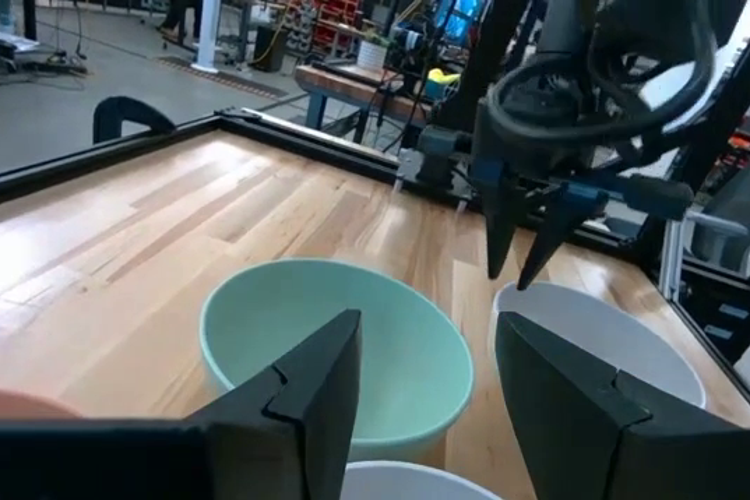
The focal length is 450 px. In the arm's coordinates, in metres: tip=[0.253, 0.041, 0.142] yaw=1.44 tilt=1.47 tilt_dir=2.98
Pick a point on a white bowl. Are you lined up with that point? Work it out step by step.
White bowl: at (381, 481)
Spot straight below the gripper: below the picture
Gap right in the picture ≈ 0.010 m
Gap up in the picture ≈ 0.033 m
Picture right, in the arm's axes = (cos(yaw), sin(yaw)) = (cos(1.44), sin(1.44)) = (0.130, 0.991)
Picture up, in the arm's axes = (-sin(yaw), cos(yaw)) = (-0.991, 0.130)
Move = gap right × picture right + gap up × picture up = 0.010 × (0.130, 0.991) + 0.033 × (-0.991, 0.130) = (-0.031, 0.014) m
Goal = tip + move = (0.253, 0.041) + (-0.031, 0.014) = (0.222, 0.055) m
Length of the move = √((-0.031)² + 0.014²) = 0.034 m
Lined up (within 0.02 m)? 0.034 ≥ 0.02, so no
